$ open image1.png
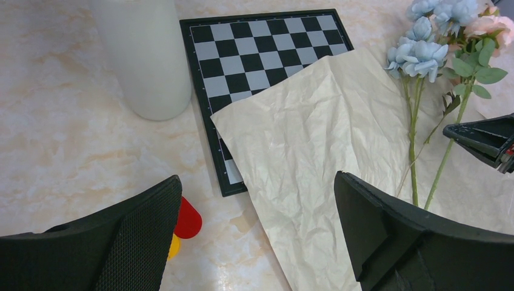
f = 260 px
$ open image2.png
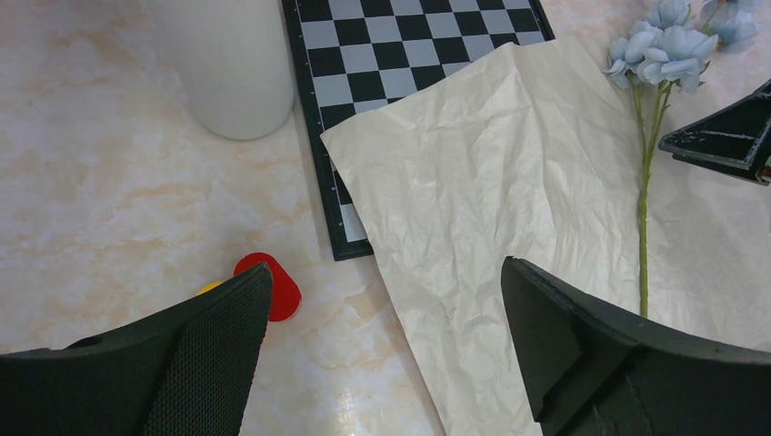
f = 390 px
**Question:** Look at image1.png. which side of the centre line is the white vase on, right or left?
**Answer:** left

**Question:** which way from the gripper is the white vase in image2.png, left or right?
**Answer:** left

